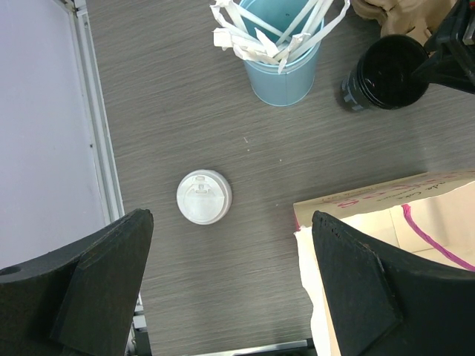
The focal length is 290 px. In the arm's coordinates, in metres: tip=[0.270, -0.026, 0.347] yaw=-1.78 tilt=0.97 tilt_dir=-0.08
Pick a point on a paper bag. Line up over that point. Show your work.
Paper bag: pixel (442, 189)
Going straight down, the gripper lands at: (273, 207)
Offset right in the image ≈ 0.134 m
Offset up in the image ≈ 0.015 m
Image right, in the arm's axes = (cos(yaw), sin(yaw)) = (cos(-1.78), sin(-1.78)) = (-0.208, -0.978)
Image up, in the arm's axes = (-sin(yaw), cos(yaw)) = (0.978, -0.208)
Move = offset right · image right + offset up · image up = 0.134 · (-0.208, -0.978) + 0.015 · (0.978, -0.208) = (-0.013, -0.134) m
Target = tip + move = (0.270, -0.026) + (-0.013, -0.134) = (0.257, -0.160) m
Length of the move = √((-0.013)² + (-0.134)²) = 0.135 m
Already lined up (within 0.02 m)? 0.135 ≥ 0.02, so no
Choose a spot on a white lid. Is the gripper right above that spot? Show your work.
White lid: pixel (203, 193)
Going straight down, the gripper lands at: (273, 207)
Offset right in the image ≈ -0.108 m
Offset up in the image ≈ 0.023 m
Image right, in the arm's axes = (cos(yaw), sin(yaw)) = (cos(-1.78), sin(-1.78)) = (-0.208, -0.978)
Image up, in the arm's axes = (-sin(yaw), cos(yaw)) = (0.978, -0.208)
Move = offset right · image right + offset up · image up = -0.108 · (-0.208, -0.978) + 0.023 · (0.978, -0.208) = (0.045, 0.101) m
Target = tip + move = (0.270, -0.026) + (0.045, 0.101) = (0.315, 0.075) m
Length of the move = √(0.045² + 0.101²) = 0.111 m
Lined up (within 0.02 m)? 0.111 ≥ 0.02, so no
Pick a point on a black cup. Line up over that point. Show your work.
Black cup: pixel (381, 81)
Going straight down, the gripper lands at: (273, 207)
Offset right in the image ≈ 0.153 m
Offset up in the image ≈ 0.169 m
Image right, in the arm's axes = (cos(yaw), sin(yaw)) = (cos(-1.78), sin(-1.78)) = (-0.208, -0.978)
Image up, in the arm's axes = (-sin(yaw), cos(yaw)) = (0.978, -0.208)
Move = offset right · image right + offset up · image up = 0.153 · (-0.208, -0.978) + 0.169 · (0.978, -0.208) = (0.133, -0.185) m
Target = tip + move = (0.270, -0.026) + (0.133, -0.185) = (0.403, -0.211) m
Length of the move = √(0.133² + (-0.185)²) = 0.228 m
Already lined up (within 0.02 m)? 0.228 ≥ 0.02, so no
